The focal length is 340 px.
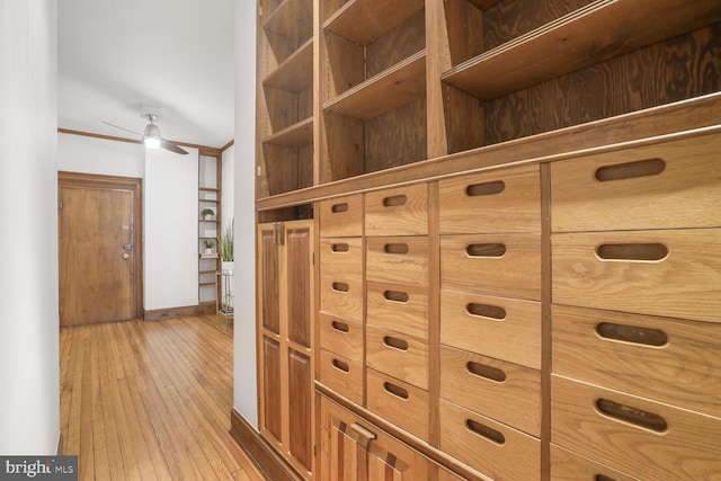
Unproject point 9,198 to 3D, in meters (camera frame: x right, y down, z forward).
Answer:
(-0.92, -0.11, 0.89)

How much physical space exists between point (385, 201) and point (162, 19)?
8.28ft

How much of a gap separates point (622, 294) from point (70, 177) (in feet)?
19.9

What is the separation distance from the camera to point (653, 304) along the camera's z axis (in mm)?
638

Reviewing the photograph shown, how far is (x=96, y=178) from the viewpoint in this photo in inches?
189

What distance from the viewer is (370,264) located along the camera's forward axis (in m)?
1.25

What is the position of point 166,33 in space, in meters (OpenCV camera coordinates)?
(-1.53, -1.63, 2.65)

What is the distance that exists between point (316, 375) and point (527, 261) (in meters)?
1.08

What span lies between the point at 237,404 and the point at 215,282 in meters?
3.71

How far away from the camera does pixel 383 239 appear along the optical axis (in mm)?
1199

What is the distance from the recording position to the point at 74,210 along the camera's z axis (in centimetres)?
468

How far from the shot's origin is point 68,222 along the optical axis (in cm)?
463

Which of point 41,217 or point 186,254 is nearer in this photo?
point 41,217

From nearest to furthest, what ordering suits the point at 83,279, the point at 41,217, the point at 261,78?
1. the point at 41,217
2. the point at 261,78
3. the point at 83,279

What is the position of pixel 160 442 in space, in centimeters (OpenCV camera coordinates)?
(-123, 125, 209)

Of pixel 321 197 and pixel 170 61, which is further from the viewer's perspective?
pixel 170 61

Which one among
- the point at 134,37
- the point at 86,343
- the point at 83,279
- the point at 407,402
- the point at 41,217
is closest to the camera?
the point at 407,402

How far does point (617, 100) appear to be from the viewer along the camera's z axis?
3.01ft

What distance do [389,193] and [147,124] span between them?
14.8 feet

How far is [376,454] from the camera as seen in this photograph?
1.20 meters

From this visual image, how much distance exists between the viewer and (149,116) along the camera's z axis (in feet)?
13.2

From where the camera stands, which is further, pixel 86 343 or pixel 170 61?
pixel 86 343

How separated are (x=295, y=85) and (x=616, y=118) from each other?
177 centimetres
